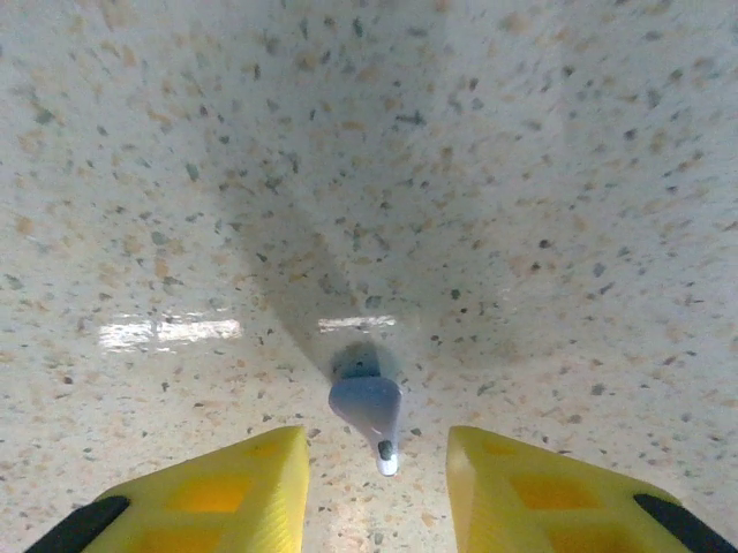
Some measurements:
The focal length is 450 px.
Relative to the camera, is point 270,400 farther off than point 112,126? Return a boolean.
Answer:
true
What's the range from the camera to the counter near 346,138?
Answer:
83 millimeters
Out of point 492,55 and the earbud near 367,403, which is closer in?
Answer:
point 492,55
the depth at point 581,323?
Answer:
103 millimeters
camera to point 603,33 distance pls
Answer:
77 millimeters
Please tell me the depth of point 84,264 as seen from the camera.
Answer:
92 millimeters
How far is point 160,305 from me, looking through this camera?
Answer:
97 millimeters
